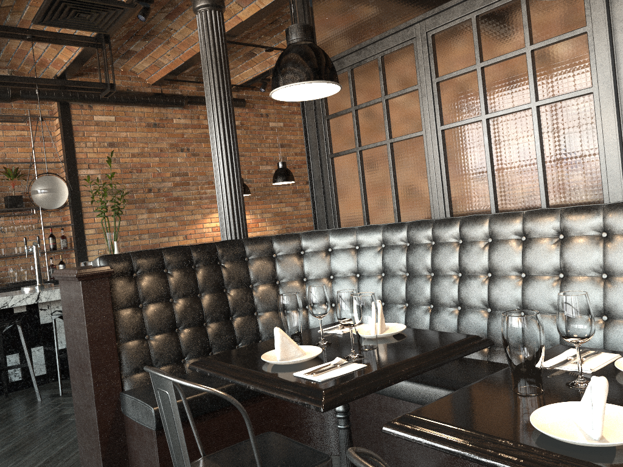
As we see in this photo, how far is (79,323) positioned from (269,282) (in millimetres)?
1131

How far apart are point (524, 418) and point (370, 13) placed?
127 inches

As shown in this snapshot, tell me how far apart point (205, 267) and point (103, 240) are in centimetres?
455

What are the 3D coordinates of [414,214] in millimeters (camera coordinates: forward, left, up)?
(3661, -696, 130)

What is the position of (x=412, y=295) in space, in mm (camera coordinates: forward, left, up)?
(3038, -570, -351)

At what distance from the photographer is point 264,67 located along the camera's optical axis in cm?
767

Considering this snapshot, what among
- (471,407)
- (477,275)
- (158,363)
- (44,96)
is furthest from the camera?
(44,96)

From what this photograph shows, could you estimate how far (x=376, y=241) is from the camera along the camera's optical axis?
328cm

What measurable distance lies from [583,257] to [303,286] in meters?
1.66

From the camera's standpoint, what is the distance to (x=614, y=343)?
2183 mm

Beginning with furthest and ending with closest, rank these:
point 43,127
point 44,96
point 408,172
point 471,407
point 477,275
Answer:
point 43,127 > point 44,96 > point 408,172 > point 477,275 > point 471,407

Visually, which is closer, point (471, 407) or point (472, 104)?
point (471, 407)

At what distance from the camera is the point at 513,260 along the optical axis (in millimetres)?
2573

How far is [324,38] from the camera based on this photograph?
4182mm

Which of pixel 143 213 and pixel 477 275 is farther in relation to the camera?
pixel 143 213

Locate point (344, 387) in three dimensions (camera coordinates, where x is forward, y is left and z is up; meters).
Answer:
(1.65, -0.10, -0.47)

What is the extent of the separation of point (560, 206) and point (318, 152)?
6.48ft

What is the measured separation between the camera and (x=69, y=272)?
2.77m

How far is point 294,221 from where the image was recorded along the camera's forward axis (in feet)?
30.4

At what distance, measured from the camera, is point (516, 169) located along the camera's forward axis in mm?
3049

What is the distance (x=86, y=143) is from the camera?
7.19m

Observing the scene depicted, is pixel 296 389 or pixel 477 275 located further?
pixel 477 275

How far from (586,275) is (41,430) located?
365 cm
